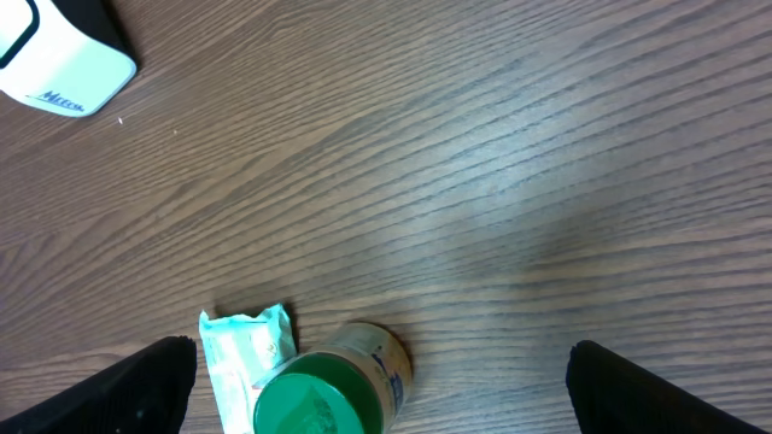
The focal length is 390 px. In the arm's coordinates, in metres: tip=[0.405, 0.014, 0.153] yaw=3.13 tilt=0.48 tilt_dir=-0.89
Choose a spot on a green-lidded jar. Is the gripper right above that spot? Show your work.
Green-lidded jar: pixel (339, 392)
Where the gripper would land: (464, 255)
Gap right in the picture ≈ -0.048 m
Gap up in the picture ≈ -0.057 m
Picture right, in the arm's axes = (cos(yaw), sin(yaw)) = (cos(3.13), sin(3.13)) = (-1.000, 0.012)
Picture up, in the arm's axes = (-sin(yaw), cos(yaw)) = (-0.012, -1.000)
Move = gap right * picture right + gap up * picture up = -0.048 * (-1.000, 0.012) + (-0.057) * (-0.012, -1.000) = (0.049, 0.056) m
New position = tip + move = (0.405, 0.014) + (0.049, 0.056) = (0.454, 0.070) m
Length of the move = sqrt(0.049^2 + 0.056^2) = 0.074 m
Lined up (within 0.02 m)? 0.074 >= 0.02, so no
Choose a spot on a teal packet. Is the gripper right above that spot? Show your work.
Teal packet: pixel (247, 342)
Where the gripper would land: (464, 255)
Gap right in the picture ≈ -0.146 m
Gap up in the picture ≈ -0.066 m
Picture right, in the arm's axes = (cos(yaw), sin(yaw)) = (cos(3.13), sin(3.13)) = (-1.000, 0.012)
Picture up, in the arm's axes = (-sin(yaw), cos(yaw)) = (-0.012, -1.000)
Move = gap right * picture right + gap up * picture up = -0.146 * (-1.000, 0.012) + (-0.066) * (-0.012, -1.000) = (0.147, 0.064) m
New position = tip + move = (0.405, 0.014) + (0.147, 0.064) = (0.552, 0.078) m
Length of the move = sqrt(0.147^2 + 0.064^2) = 0.160 m
Lined up (within 0.02 m)? 0.160 >= 0.02, so no
